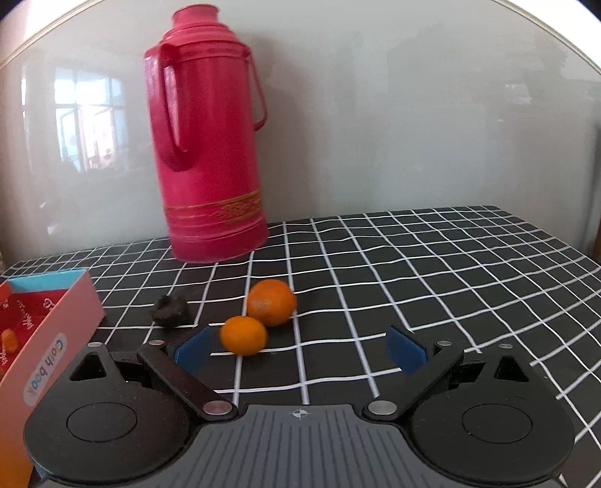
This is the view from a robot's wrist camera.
I'd like the distance from the camera to the surface at column 142, row 186. A rough figure will do.
435 mm

Distance between the small round orange mandarin @ column 244, row 335 and the small black wrinkled fruit @ column 171, row 311 please
A rough figure will do.
85 mm

Can you see whether the small round orange mandarin @ column 244, row 335 or the small black wrinkled fruit @ column 171, row 311 is farther from the camera?
The small black wrinkled fruit

The surface at column 157, row 112 to the larger mandarin @ column 271, row 302, how far? A rough figure will do.
225 mm

Judge whether the larger mandarin @ column 271, row 302 lies more than 500 mm away from the camera.
No

Tell me the distance from the viewpoint to the surface at column 348, row 339. A rough figure will do.
212 mm

